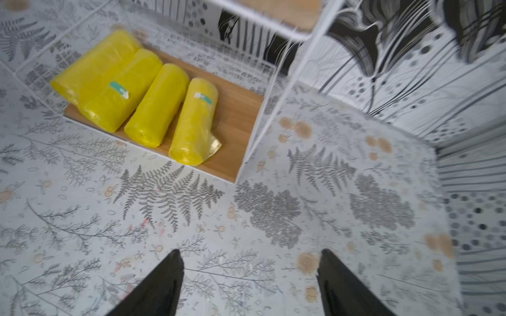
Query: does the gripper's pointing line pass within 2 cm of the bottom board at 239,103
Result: no
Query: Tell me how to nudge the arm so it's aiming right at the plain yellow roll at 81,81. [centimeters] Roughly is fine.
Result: Adjust 24 cm left and 7 cm up.
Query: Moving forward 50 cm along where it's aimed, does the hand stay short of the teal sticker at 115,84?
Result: no
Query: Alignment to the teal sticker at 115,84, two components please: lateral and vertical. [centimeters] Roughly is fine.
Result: Shift it 20 cm left and 6 cm up.
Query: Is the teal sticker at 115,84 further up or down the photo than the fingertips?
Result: In the photo, the teal sticker at 115,84 appears further up.
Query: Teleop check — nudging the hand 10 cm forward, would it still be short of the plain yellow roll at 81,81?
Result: yes
